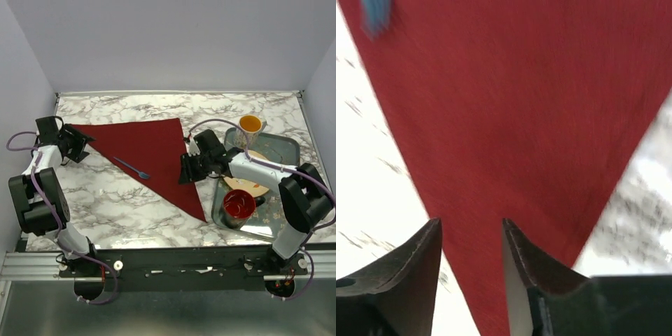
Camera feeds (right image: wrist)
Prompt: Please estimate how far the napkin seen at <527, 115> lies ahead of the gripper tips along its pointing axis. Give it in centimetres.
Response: Looks like 6.2 centimetres.

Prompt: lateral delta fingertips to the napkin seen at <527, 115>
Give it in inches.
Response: Around 1.3 inches to the right.

